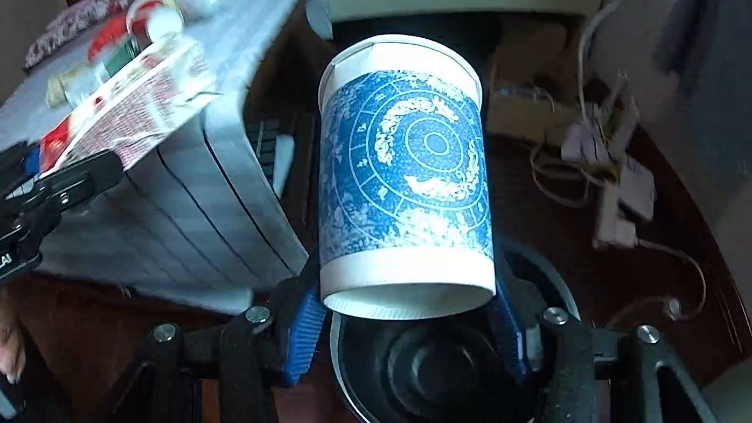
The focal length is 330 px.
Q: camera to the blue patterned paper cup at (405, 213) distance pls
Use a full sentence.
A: The distance between the lens and the blue patterned paper cup at (405, 213) is 3.4 inches.
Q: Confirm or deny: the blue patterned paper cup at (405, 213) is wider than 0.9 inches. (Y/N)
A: Y
